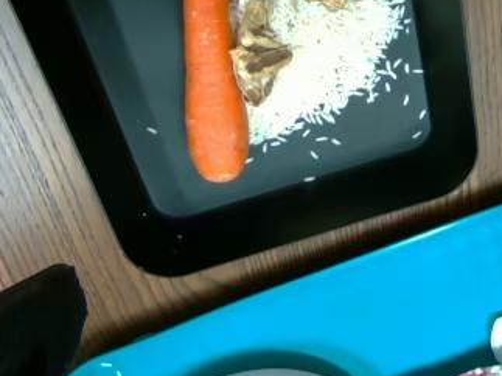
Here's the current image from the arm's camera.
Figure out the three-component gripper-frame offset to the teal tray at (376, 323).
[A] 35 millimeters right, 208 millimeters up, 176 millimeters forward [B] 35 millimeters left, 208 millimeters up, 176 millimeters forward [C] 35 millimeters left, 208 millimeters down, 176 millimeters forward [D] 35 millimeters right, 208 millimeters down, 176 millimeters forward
[D]
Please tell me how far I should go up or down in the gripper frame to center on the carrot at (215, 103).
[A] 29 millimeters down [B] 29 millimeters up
[A]
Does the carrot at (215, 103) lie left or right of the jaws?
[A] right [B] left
[B]
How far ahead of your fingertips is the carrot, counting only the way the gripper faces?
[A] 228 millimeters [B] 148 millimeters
[B]
